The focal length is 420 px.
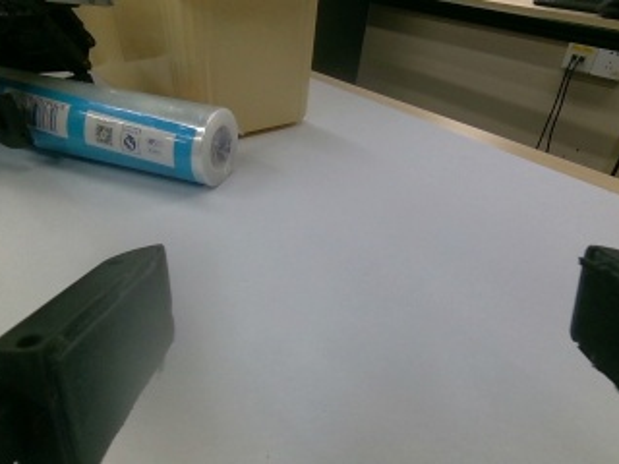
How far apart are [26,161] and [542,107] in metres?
1.329

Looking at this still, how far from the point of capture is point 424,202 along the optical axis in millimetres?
325

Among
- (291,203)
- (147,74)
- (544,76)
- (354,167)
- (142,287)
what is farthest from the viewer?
(544,76)

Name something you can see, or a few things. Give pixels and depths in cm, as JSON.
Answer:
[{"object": "bin", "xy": [244, 58], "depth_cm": 36.7}, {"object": "roll", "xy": [118, 132], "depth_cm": 31.1}]

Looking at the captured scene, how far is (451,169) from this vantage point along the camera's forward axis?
1.240 ft

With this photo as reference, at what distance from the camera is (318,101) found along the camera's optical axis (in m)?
0.519

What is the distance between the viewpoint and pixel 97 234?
269 mm

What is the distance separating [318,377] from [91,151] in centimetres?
25.2

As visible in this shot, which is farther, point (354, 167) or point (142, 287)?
point (354, 167)

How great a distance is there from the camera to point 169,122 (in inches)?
11.89

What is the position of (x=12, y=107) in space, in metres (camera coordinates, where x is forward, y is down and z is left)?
(0.311, -0.089, 0.211)

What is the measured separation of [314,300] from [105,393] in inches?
6.47

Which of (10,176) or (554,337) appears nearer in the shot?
(554,337)

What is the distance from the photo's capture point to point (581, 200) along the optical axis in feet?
1.117

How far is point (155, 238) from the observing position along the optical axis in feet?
0.883

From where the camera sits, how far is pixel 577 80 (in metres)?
1.140

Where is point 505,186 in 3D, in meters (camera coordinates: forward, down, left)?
(0.353, -0.039, -0.170)

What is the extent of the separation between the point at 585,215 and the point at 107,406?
356 millimetres
